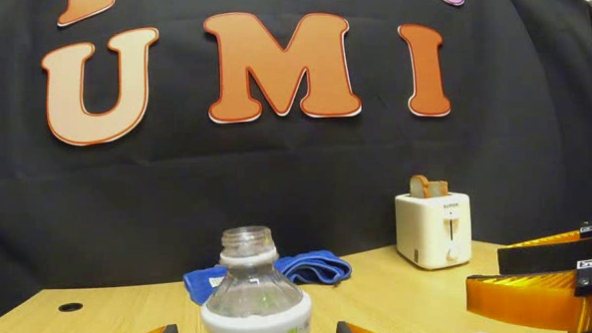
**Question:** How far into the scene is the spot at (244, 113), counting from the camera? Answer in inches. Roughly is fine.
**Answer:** 26 in

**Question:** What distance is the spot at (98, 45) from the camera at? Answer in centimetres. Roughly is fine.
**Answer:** 61 cm

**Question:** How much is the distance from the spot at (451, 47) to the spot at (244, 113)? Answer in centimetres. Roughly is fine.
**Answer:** 60 cm

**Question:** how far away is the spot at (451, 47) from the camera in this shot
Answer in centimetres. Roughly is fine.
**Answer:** 75 cm

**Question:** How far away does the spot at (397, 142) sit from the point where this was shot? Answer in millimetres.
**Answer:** 743 mm

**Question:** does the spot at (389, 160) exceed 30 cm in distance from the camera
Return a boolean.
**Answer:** True

